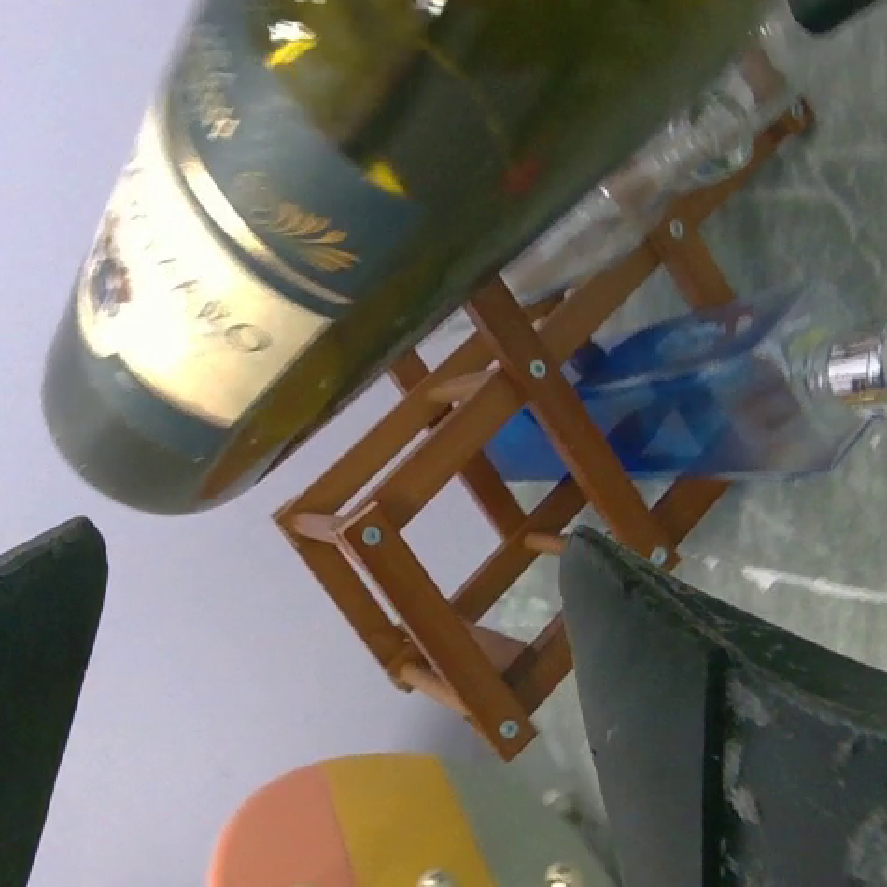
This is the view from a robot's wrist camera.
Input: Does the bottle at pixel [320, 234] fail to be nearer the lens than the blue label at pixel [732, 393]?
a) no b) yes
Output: a
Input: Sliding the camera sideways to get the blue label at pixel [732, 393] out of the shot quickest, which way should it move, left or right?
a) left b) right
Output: a
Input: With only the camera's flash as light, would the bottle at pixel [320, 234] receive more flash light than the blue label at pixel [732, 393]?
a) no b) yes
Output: b
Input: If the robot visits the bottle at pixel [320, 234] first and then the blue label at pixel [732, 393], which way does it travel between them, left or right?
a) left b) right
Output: b
